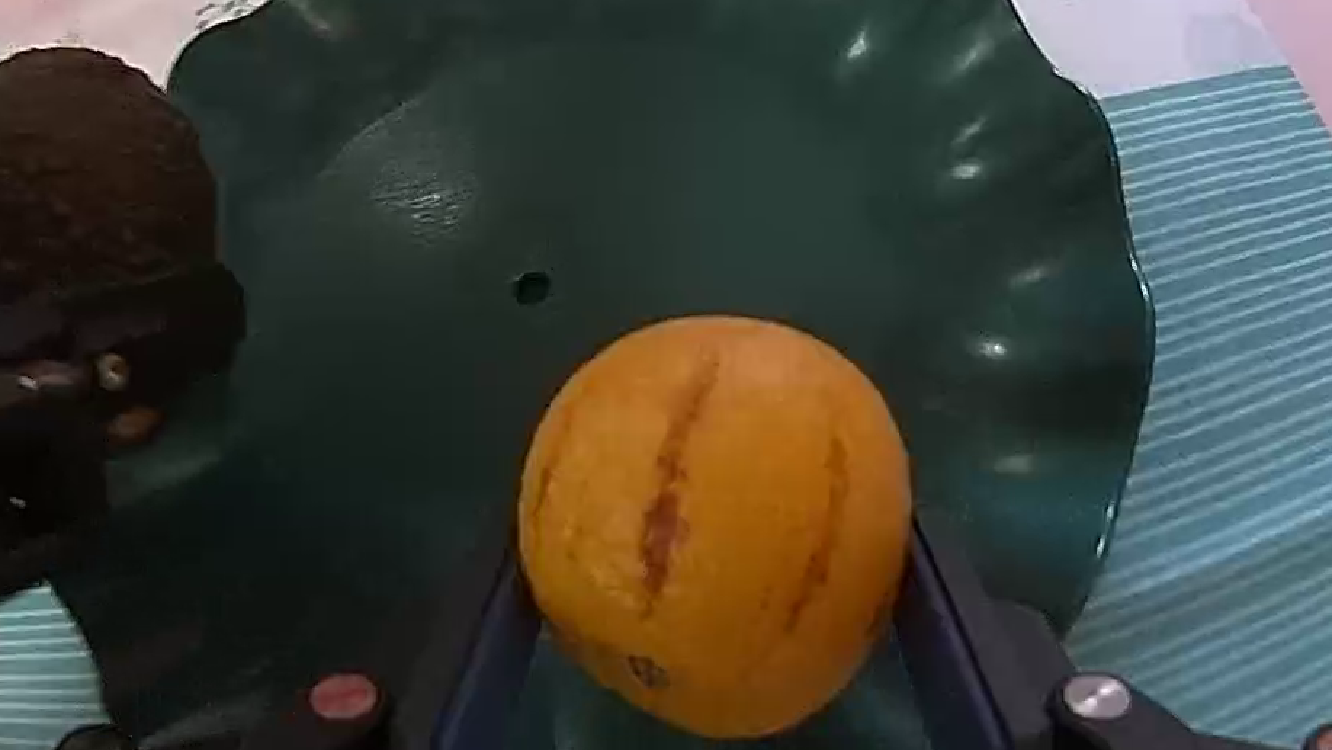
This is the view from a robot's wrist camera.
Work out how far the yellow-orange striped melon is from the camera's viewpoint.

Close to 90 millimetres.

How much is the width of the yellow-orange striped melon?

I'd estimate 48 millimetres.

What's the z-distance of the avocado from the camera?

Its depth is about 108 millimetres.

